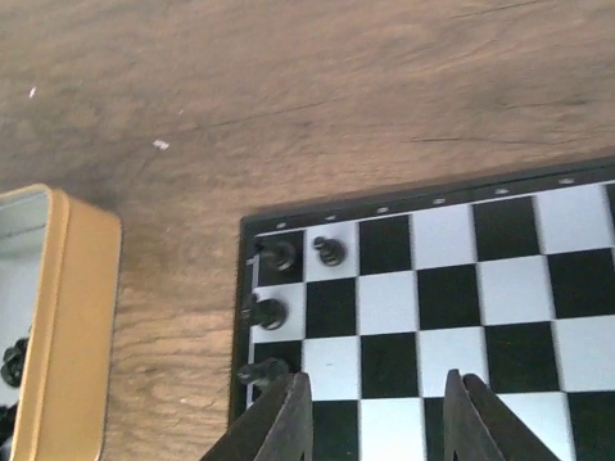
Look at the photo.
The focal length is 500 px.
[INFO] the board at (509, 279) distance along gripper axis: 14 centimetres
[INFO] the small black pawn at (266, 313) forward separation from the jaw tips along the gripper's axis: 15 centimetres
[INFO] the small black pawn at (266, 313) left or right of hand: left
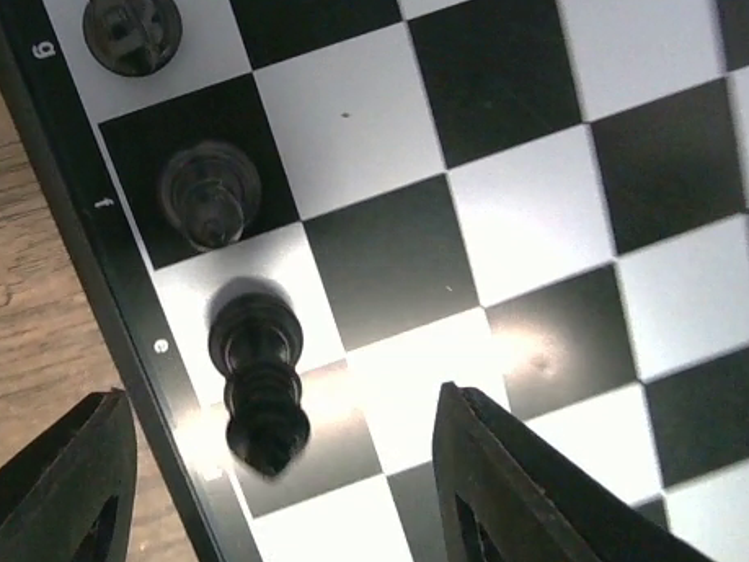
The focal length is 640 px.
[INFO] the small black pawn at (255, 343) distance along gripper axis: 3 centimetres
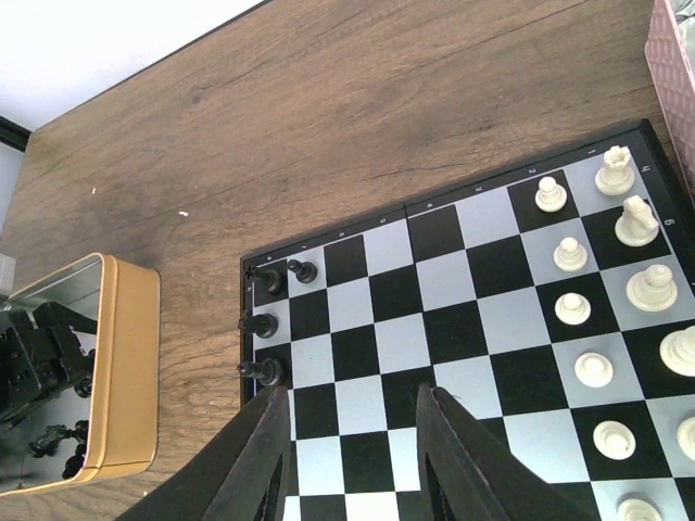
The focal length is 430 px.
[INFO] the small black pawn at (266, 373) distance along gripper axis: 15 centimetres
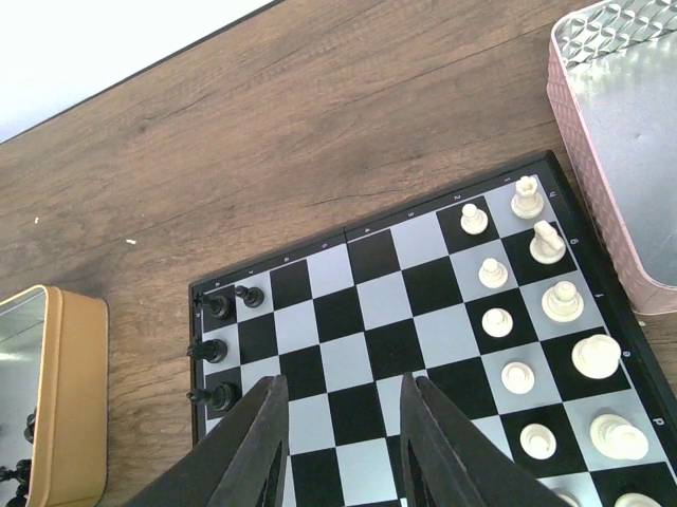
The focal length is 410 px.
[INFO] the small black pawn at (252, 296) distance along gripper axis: 18 centimetres
